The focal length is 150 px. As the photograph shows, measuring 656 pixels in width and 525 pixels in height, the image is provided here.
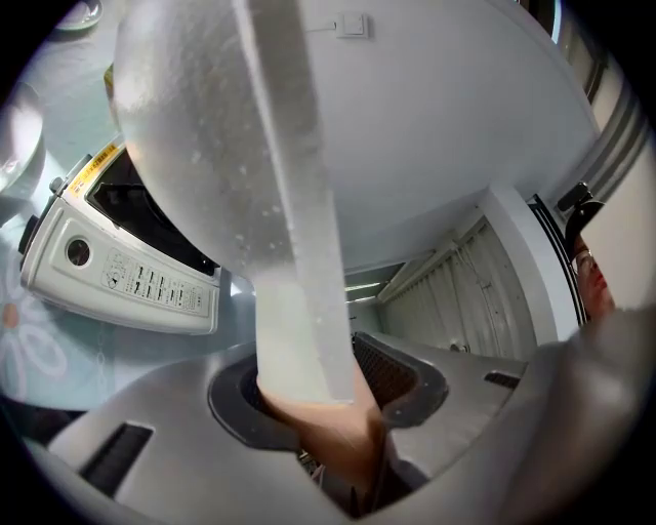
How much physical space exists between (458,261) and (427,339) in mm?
1792

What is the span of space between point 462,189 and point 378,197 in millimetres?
742

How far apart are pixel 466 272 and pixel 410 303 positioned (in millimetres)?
1975

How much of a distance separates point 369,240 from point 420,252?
41.73 inches

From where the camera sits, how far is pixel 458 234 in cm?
145.2

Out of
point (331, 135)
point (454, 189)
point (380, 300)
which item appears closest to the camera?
point (331, 135)

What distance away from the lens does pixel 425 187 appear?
34.18 inches

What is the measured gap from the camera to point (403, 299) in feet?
12.437

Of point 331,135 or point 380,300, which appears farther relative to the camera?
point 380,300

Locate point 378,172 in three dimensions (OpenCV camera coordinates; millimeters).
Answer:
(268, -476, 736)

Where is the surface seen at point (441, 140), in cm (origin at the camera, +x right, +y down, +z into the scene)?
(58.2, -62.5, 56.8)

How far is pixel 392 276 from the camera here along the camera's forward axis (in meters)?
3.531

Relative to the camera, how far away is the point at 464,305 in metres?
1.659

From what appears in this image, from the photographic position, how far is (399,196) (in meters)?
0.919

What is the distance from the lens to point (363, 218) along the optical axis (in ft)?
3.532

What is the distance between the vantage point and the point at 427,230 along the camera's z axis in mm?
1402

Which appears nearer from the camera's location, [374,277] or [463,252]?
[463,252]
